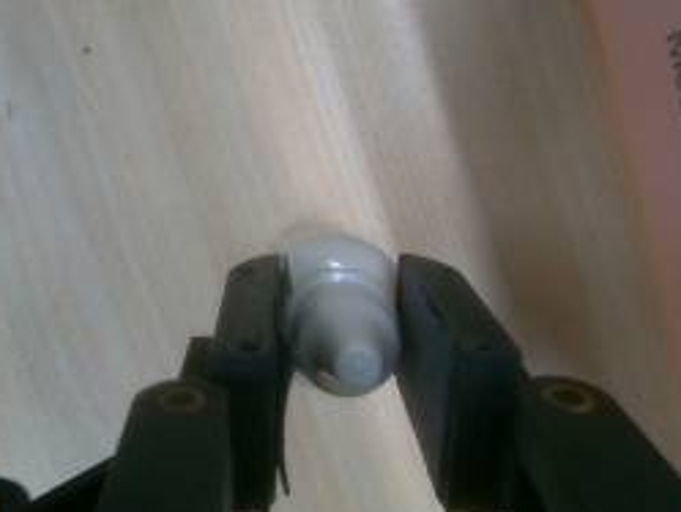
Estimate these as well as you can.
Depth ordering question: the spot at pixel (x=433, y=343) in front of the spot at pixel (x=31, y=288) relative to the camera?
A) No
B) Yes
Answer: B
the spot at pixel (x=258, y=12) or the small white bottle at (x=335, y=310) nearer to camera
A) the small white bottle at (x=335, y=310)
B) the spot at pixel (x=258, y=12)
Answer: A
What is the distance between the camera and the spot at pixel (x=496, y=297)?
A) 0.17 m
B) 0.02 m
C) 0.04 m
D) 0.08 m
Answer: A
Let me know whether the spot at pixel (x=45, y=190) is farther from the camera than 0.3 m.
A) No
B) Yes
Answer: A
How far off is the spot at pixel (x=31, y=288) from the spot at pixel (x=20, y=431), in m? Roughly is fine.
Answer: 0.04 m
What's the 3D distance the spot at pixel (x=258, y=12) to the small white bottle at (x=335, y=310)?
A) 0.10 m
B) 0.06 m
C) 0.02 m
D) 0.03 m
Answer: A
